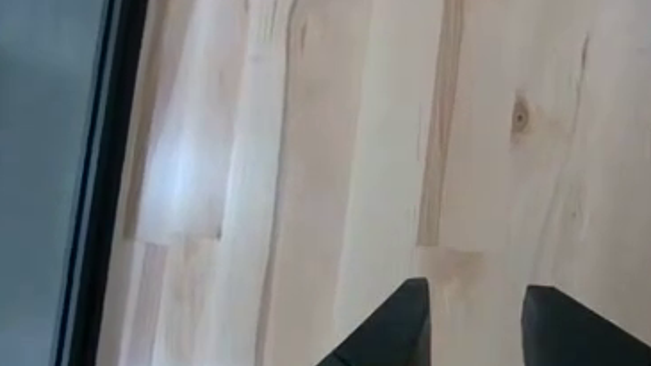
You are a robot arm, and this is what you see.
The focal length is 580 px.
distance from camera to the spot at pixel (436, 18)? approximately 0.304 m
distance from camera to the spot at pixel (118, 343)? approximately 0.407 m
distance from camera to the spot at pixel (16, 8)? approximately 2.277 m
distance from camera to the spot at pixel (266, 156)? approximately 0.356 m
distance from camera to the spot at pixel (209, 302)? approximately 0.367 m
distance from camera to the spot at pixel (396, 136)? approximately 0.308 m
